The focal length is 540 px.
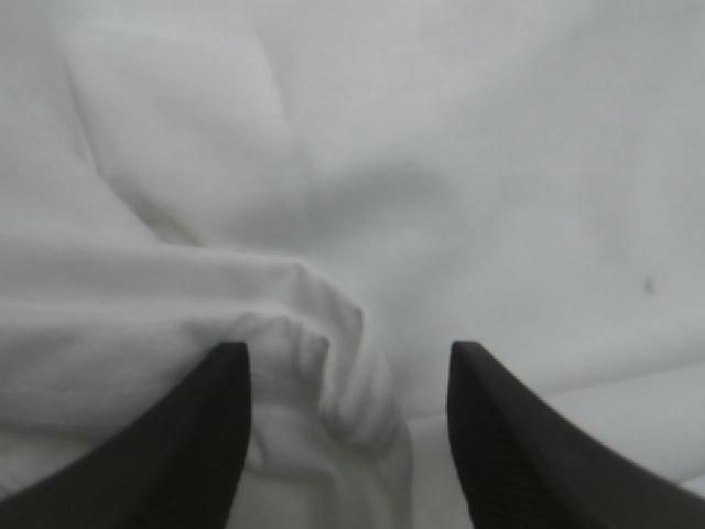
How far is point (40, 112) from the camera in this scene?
12.1cm

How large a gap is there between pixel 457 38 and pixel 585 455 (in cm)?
9.6

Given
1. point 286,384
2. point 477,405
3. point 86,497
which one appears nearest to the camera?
point 86,497

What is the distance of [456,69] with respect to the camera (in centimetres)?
13.2

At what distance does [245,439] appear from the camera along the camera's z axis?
11.3 centimetres

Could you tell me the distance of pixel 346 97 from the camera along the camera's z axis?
13.0 centimetres

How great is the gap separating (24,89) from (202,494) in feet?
0.305

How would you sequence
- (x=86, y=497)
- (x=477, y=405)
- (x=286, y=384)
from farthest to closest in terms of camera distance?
1. (x=286, y=384)
2. (x=477, y=405)
3. (x=86, y=497)

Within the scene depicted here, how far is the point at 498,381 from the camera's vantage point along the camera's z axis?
3.80 inches

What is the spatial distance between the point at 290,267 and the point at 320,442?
0.150 ft

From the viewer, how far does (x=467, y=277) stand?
0.468ft

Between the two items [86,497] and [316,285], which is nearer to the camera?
[86,497]

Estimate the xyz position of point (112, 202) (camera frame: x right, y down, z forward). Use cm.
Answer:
(-5.3, -0.8, 12.4)

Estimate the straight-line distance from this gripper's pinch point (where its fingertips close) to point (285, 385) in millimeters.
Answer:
23

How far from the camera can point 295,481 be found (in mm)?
138

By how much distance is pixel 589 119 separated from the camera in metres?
0.140

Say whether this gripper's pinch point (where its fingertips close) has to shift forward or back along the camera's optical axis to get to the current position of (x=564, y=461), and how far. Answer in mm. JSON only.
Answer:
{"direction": "back", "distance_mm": 47}

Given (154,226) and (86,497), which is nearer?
(86,497)

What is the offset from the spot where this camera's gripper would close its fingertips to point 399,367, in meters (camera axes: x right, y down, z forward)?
(0.012, 0.003, 0.024)

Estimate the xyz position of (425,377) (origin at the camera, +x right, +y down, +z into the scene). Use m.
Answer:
(0.021, 0.037, 0.146)

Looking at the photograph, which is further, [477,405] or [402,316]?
[402,316]

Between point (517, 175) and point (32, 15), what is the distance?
0.117 m

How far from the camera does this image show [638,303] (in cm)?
14.9

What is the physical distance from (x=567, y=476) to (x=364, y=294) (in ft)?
0.247

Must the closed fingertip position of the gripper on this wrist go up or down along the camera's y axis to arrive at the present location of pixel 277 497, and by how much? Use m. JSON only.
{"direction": "down", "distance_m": 0.034}

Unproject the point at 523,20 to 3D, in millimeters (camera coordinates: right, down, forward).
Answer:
(42, -52, 132)

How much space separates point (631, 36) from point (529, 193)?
0.045 meters
